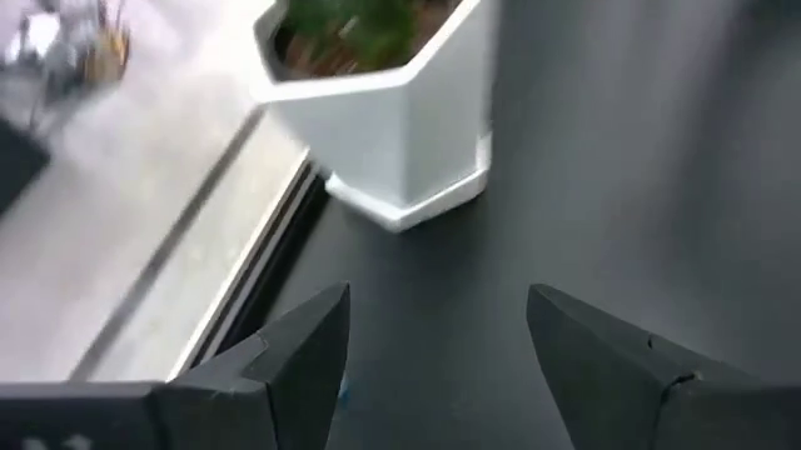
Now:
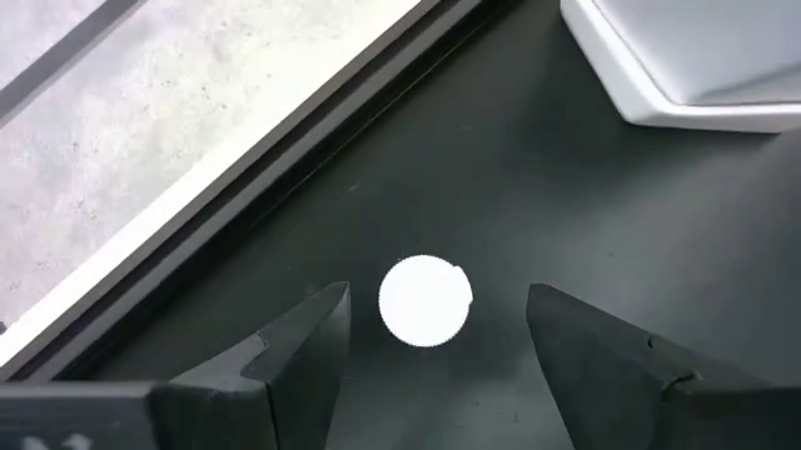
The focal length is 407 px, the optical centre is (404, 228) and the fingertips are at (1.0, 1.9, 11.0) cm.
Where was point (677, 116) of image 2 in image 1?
[411, 214]
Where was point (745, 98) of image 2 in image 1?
[435, 189]
